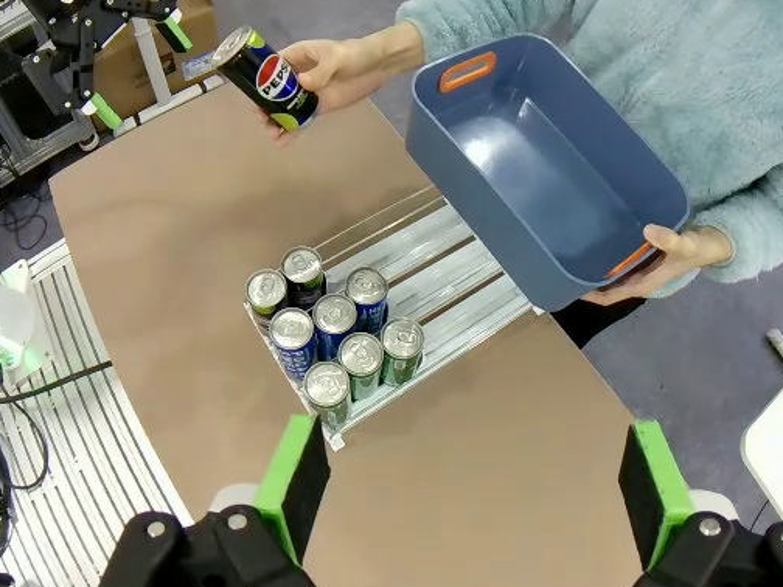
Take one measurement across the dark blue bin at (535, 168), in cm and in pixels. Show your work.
Physical size ≈ 30.0 cm
Edge pixels: (451, 55), (631, 274)
Apparent size = sqrt((631 - 451)^2 + (274 - 55)^2) = 283 px
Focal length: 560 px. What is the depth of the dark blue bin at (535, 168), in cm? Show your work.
Distance from the camera = focal length * physical size / apparent size = 560 * 30.0 / 283 = 59.4 cm
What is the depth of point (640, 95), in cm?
66.2
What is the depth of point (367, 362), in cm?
62.3
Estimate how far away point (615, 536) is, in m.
0.707
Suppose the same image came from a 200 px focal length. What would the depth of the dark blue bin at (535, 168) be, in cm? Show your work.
Distance from the camera = focal length * physical size / apparent size = 200 * 30.0 / 283 = 21.2 cm
